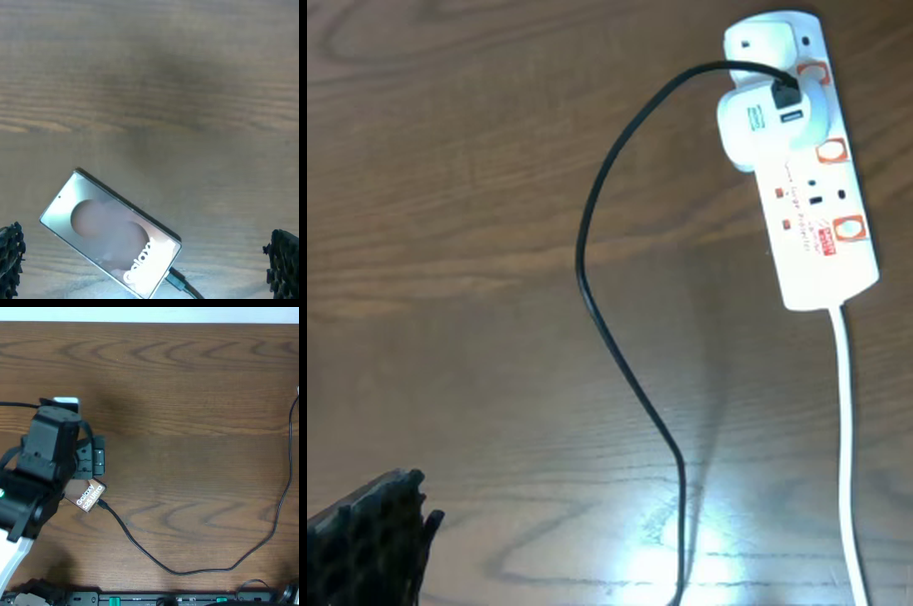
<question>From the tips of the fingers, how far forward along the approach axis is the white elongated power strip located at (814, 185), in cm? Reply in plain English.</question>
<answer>Around 29.5 cm to go.</answer>
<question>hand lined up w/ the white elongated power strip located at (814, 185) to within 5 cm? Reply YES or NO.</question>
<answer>NO.</answer>
